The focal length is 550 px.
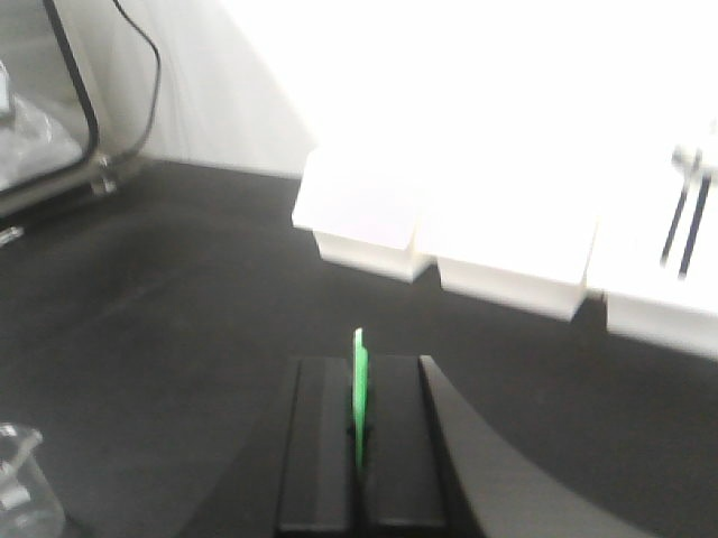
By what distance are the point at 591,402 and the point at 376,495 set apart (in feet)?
1.216

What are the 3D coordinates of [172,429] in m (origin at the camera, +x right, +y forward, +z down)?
(-0.146, 0.436, 0.138)

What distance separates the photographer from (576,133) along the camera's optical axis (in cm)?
60.9

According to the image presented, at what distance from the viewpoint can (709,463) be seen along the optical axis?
13.58 inches

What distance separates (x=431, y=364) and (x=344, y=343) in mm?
397

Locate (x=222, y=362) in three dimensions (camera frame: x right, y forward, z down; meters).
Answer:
(-0.123, 0.502, 0.099)

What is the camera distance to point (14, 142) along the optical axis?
0.872 metres

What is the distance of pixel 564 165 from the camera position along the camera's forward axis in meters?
0.628

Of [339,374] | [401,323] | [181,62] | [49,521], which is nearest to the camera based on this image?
[339,374]

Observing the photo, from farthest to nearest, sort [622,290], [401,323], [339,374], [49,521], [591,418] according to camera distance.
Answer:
1. [401,323]
2. [622,290]
3. [591,418]
4. [49,521]
5. [339,374]

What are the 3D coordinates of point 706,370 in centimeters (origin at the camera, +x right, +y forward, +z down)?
(25.6, 41.2, 8.7)

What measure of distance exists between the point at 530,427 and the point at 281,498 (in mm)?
352

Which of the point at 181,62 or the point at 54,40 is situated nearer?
the point at 54,40

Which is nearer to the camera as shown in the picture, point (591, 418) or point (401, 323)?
point (591, 418)

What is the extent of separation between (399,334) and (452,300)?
0.070m

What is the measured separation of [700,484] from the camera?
333 millimetres

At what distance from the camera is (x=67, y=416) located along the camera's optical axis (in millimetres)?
468

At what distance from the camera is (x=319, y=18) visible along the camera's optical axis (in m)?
0.755

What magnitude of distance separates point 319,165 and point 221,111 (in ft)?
1.365

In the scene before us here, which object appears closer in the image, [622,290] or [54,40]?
[622,290]

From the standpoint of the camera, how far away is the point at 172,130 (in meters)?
1.074

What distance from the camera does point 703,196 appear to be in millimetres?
404
